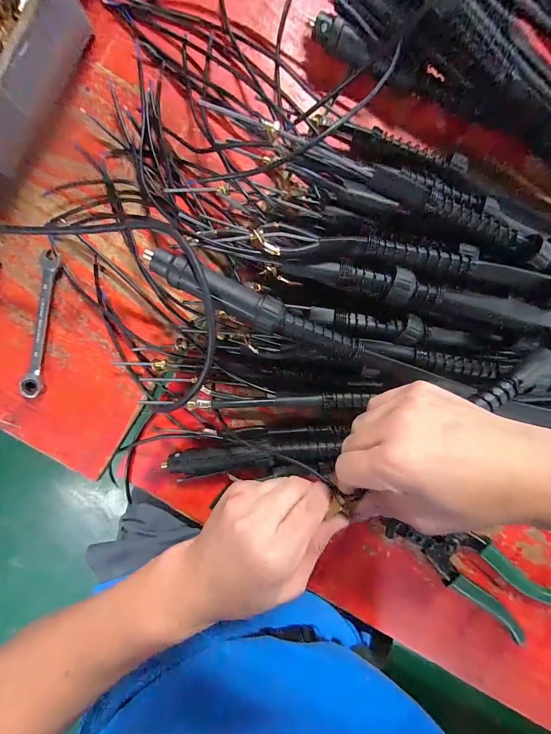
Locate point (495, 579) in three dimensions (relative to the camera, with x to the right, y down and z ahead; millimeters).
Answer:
(252, 245, 364)

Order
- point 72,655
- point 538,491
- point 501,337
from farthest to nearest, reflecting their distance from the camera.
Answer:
point 501,337
point 72,655
point 538,491

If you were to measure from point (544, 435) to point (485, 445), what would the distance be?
0.129ft

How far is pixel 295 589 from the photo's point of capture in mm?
235

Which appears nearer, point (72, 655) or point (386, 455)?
point (386, 455)

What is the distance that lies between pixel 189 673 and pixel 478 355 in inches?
16.04

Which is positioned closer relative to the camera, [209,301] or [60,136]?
[209,301]

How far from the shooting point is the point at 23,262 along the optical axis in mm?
336

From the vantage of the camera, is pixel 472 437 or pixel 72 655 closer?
pixel 472 437

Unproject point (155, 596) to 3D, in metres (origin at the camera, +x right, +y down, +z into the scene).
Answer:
(-0.089, 0.170, 0.235)

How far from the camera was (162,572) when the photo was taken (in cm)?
24.5

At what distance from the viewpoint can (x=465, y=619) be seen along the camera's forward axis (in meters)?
0.379

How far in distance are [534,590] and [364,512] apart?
300 mm

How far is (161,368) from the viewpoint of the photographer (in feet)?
1.091

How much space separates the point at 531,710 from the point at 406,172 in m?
0.635

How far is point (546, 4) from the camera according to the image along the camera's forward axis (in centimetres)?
31.4

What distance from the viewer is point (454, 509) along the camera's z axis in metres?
0.189

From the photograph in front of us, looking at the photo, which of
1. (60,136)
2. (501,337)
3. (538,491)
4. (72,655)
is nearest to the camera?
(538,491)

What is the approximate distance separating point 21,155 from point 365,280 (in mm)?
358

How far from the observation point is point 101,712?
0.285 metres

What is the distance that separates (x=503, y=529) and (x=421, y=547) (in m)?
0.101

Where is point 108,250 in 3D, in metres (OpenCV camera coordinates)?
(-0.177, -0.125, 0.337)

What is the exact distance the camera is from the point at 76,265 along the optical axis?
0.335 metres
